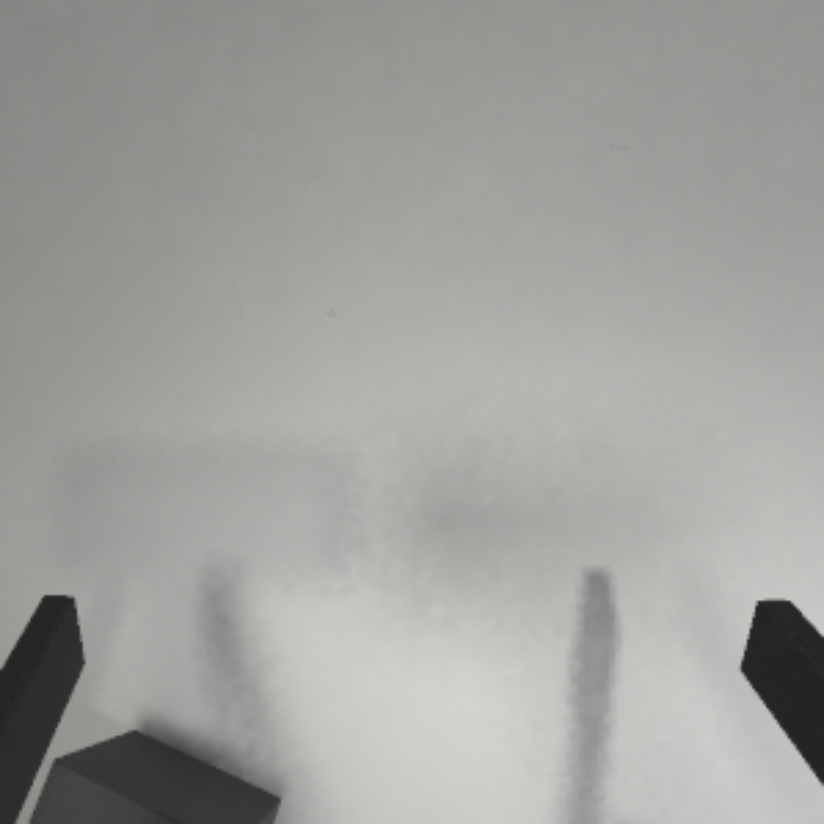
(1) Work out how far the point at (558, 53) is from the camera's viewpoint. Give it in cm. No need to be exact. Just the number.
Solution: 17
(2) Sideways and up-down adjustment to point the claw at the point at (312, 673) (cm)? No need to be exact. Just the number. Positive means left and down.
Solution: (1, 4)
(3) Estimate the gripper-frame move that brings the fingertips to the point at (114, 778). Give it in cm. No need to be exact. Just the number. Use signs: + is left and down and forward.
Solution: (4, 4, 1)
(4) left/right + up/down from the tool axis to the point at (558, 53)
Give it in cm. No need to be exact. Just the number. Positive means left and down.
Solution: (-4, -7)
